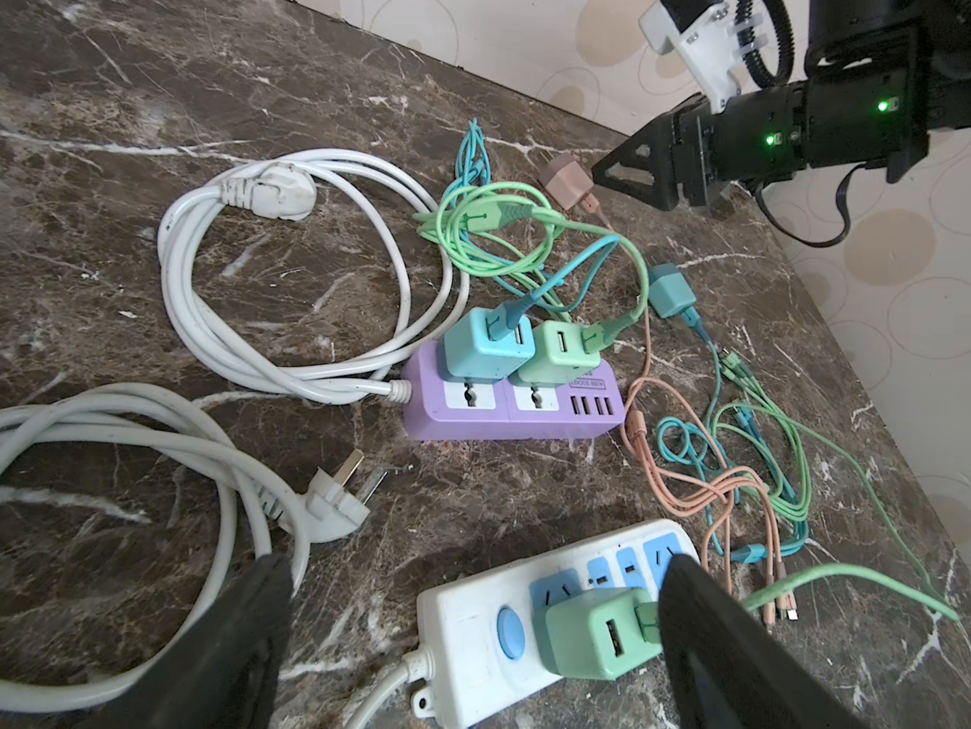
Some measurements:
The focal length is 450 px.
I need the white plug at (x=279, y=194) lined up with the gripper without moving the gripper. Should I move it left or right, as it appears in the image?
right
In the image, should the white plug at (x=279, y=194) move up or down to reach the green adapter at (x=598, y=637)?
down
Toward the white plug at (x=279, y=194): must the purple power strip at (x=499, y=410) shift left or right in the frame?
left
